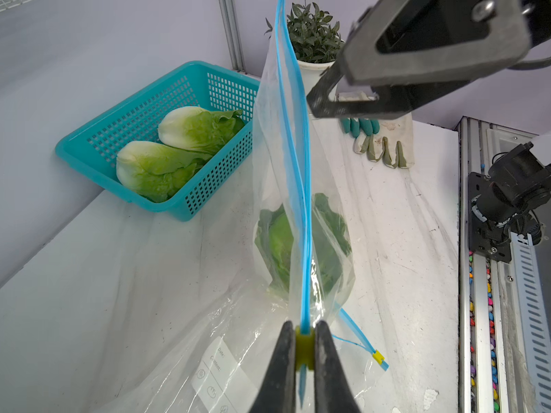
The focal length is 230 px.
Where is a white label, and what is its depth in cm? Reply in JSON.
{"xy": [222, 384], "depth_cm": 31.9}
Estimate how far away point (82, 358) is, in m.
0.327
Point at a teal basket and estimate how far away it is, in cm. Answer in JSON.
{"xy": [204, 85], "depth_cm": 59.4}
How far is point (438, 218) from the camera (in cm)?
48.4
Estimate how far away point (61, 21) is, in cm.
36.4
